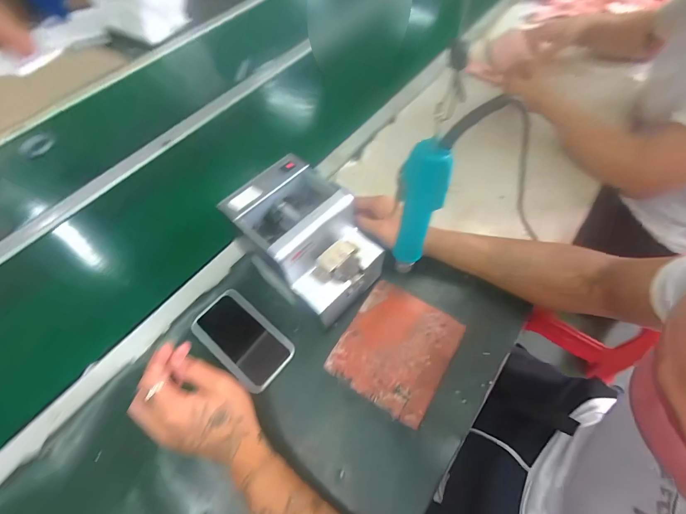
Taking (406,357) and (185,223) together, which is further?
(185,223)

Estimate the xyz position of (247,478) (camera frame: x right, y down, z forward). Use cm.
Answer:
(-9.5, 22.2, 31.9)

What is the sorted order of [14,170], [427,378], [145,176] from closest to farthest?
[427,378]
[14,170]
[145,176]

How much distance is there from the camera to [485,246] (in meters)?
0.454

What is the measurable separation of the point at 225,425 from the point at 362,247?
0.264 meters

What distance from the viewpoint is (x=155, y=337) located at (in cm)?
46.1

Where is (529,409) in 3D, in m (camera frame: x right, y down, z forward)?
(0.287, 0.236, 0.490)

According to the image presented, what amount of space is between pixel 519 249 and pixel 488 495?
15.65 inches

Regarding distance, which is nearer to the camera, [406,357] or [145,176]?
[406,357]

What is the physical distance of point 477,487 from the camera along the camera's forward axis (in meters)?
0.518

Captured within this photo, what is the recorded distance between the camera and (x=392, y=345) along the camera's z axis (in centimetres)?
40.3

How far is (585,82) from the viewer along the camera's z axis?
2.307 ft

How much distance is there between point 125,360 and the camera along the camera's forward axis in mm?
443

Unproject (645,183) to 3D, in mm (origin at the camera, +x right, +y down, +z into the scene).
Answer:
(507, -123, 534)

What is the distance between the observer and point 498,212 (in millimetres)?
596

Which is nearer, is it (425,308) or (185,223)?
(425,308)

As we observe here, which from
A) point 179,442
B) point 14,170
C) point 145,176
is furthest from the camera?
point 145,176

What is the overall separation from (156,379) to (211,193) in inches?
39.99

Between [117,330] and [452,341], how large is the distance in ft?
1.817

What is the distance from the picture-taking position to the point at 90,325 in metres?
0.539

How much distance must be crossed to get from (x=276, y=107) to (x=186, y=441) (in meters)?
1.356

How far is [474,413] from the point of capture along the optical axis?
398mm

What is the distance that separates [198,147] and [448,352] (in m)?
1.050
